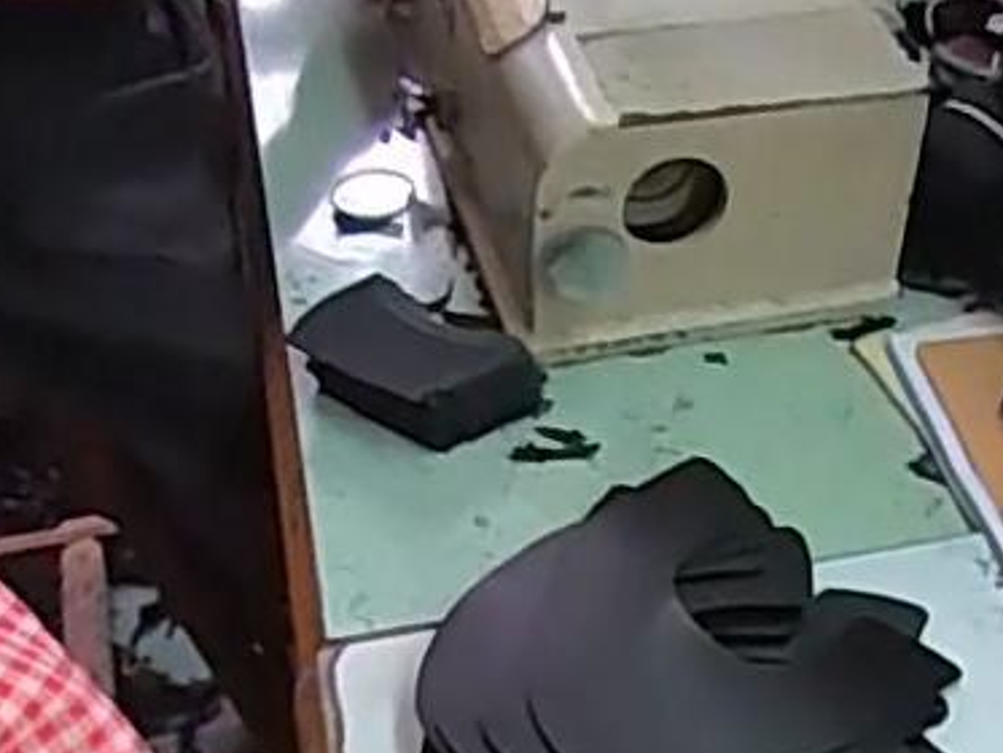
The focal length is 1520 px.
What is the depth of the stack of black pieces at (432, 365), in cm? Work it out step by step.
Endpoints: (306, 310), (524, 419)
Physical size: about 13.2 cm
Apparent size = sqrt((524 - 306)^2 + (419 - 310)^2) = 244 px
Depth = focal length * physical size / apparent size = 1520 * 13.2 / 244 = 82.2 cm
